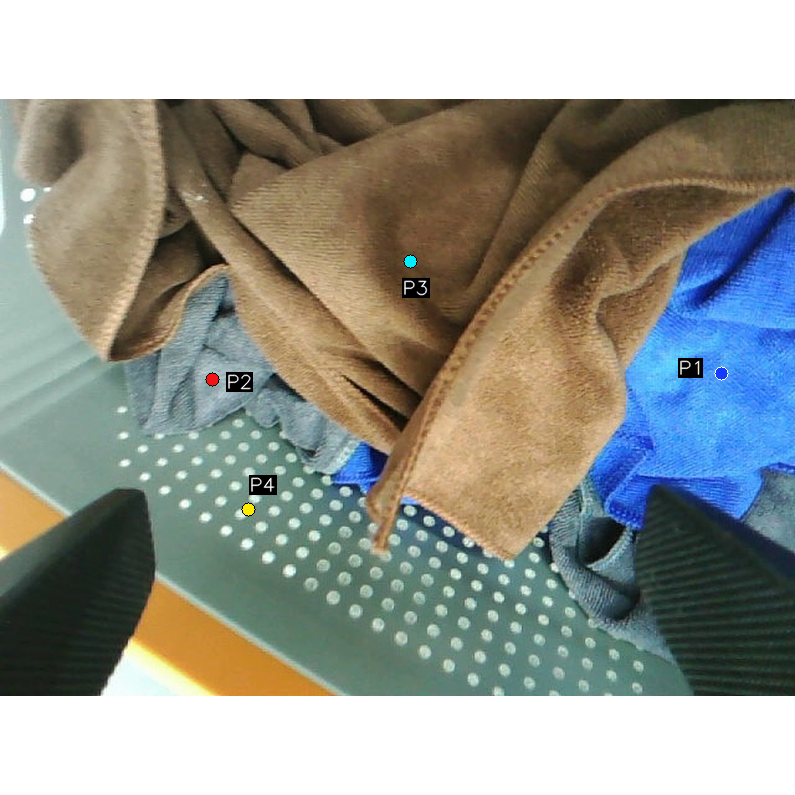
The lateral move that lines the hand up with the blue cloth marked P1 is eleven centimetres to the right.
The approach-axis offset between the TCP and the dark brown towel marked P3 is nine centimetres.
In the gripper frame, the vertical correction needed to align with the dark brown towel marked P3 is four centimetres up.
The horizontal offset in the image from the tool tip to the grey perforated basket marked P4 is six centimetres to the left.
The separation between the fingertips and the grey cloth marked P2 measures eighteen centimetres.
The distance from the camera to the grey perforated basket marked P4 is twenty-six centimetres.
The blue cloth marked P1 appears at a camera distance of twenty-one centimetres.
